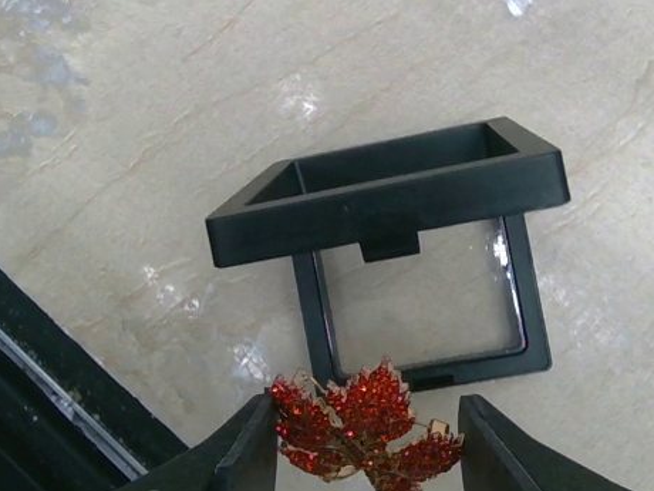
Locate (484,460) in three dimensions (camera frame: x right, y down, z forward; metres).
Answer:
(0.029, 0.039, 0.110)

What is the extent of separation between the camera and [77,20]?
0.700 ft

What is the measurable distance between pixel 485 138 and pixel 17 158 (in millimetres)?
155

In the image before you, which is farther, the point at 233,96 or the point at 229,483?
the point at 233,96

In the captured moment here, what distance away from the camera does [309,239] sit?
0.116m

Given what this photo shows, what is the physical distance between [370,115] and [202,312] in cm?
8.3

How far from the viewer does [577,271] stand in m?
0.181

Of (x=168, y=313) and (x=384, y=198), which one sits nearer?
(x=384, y=198)

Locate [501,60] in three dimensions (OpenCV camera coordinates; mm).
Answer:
(54, -57, 187)

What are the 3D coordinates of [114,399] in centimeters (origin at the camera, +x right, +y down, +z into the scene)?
(-7.1, 5.2, 21.4)

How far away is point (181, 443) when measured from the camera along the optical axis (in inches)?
8.10

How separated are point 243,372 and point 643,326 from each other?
0.125 meters

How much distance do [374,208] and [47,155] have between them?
14.5cm

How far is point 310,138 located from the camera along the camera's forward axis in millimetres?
198

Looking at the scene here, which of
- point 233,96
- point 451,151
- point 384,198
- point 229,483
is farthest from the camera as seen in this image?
point 233,96

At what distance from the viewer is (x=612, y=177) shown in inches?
7.09

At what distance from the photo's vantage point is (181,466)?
0.096 metres

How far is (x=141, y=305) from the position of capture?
207 millimetres

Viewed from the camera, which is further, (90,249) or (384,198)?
(90,249)

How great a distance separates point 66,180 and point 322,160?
9.0 centimetres

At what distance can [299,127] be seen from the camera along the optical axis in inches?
7.81

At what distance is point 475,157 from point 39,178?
14.4 cm

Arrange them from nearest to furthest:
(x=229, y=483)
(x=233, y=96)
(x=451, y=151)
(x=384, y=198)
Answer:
(x=229, y=483) < (x=384, y=198) < (x=451, y=151) < (x=233, y=96)
